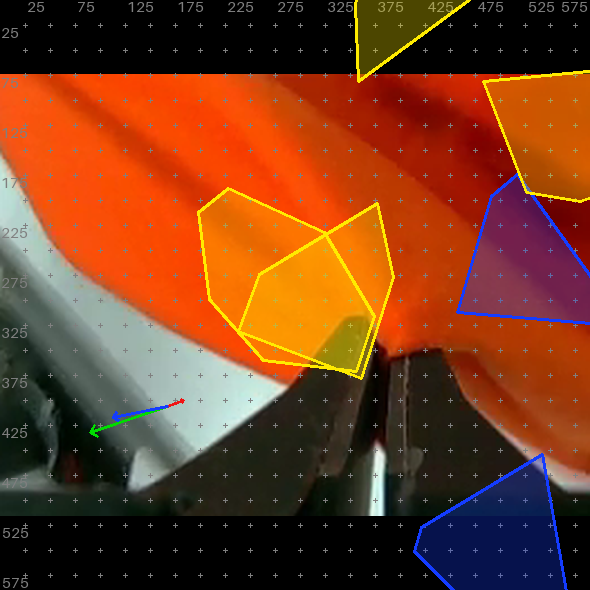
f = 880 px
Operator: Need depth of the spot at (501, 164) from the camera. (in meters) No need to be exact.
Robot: ~0.29 m
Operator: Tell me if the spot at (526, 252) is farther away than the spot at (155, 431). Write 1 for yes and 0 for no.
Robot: 0
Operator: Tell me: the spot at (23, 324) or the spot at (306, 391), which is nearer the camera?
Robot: The spot at (306, 391)
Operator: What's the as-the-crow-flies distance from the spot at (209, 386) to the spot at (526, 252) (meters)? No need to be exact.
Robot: ~0.27 m
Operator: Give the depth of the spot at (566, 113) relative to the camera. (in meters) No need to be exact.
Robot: ~0.28 m
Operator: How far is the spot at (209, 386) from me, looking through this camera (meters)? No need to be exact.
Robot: ~0.51 m
